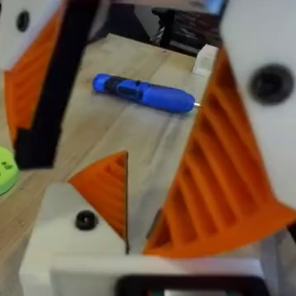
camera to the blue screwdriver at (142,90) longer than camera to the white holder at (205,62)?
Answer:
no
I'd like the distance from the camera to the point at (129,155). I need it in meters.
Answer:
about 0.478 meters
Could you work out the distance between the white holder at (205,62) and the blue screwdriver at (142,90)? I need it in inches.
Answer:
about 12.0 inches
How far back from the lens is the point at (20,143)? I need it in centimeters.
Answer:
about 17.0 centimeters
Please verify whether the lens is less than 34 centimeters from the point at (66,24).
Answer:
yes
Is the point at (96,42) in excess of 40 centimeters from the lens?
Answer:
yes
